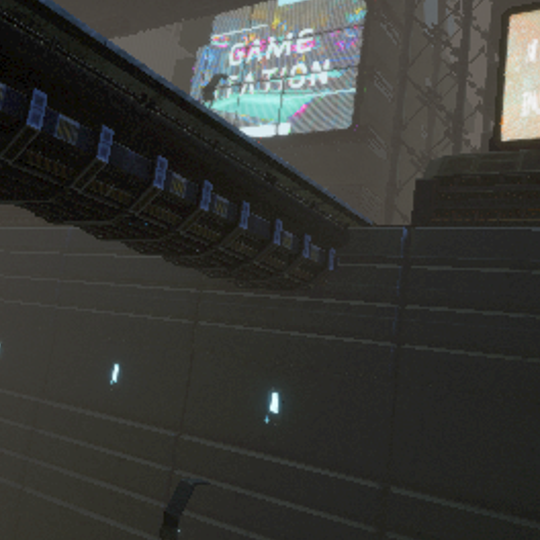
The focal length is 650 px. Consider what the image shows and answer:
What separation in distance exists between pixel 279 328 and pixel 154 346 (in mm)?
4303

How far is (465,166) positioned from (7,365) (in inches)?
657

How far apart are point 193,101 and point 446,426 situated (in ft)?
30.4

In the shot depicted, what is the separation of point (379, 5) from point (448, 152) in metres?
11.5

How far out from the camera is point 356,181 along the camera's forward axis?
30.5 metres

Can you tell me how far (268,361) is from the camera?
57.6 ft

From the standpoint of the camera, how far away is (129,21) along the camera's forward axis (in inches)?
1154

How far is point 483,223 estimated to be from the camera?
15902 millimetres

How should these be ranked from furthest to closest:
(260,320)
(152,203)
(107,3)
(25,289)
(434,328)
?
(107,3) > (25,289) > (260,320) > (434,328) > (152,203)

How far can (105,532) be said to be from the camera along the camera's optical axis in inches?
747

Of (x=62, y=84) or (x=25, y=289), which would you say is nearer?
(x=62, y=84)

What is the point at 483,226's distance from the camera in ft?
52.2

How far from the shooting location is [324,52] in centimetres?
3131

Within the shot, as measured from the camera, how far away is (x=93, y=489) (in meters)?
19.5

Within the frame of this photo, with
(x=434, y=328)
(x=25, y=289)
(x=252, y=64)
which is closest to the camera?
(x=434, y=328)

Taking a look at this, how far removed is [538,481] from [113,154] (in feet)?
35.0

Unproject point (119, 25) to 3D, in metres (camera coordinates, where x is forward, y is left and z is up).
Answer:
(28.95, 7.01, 11.33)

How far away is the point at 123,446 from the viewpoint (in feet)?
63.2

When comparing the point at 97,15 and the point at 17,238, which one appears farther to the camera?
the point at 97,15

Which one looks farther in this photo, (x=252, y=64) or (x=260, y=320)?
(x=252, y=64)

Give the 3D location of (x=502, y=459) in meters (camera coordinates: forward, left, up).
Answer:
(14.56, -4.70, -3.87)

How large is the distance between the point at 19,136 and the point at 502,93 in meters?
13.2

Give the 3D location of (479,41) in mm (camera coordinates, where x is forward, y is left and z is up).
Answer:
(75816, -23116, 25937)
